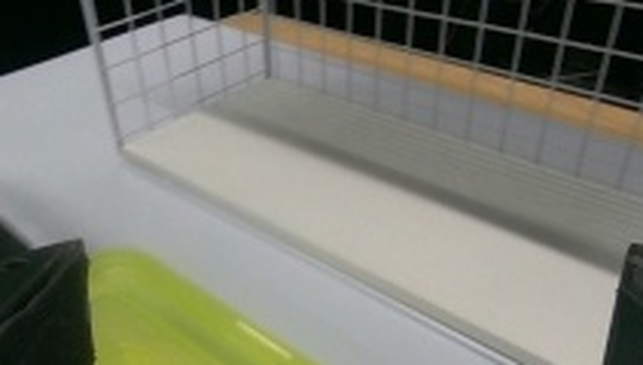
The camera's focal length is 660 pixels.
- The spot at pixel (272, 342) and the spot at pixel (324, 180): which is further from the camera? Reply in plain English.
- The spot at pixel (324, 180) is further away.
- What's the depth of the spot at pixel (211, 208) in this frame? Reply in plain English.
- I'd estimate 42.1 centimetres.
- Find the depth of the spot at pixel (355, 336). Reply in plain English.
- The spot at pixel (355, 336) sits about 32.2 centimetres away.
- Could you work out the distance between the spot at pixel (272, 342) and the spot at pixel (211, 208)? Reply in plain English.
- About 16.5 centimetres.
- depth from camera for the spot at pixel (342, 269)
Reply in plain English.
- About 35.8 centimetres.
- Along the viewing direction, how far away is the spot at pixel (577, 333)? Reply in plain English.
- Roughly 30.3 centimetres from the viewpoint.
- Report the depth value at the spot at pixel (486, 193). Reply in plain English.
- 40.4 centimetres or so.
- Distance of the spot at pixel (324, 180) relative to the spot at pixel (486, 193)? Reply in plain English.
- Around 9.8 centimetres, point to point.
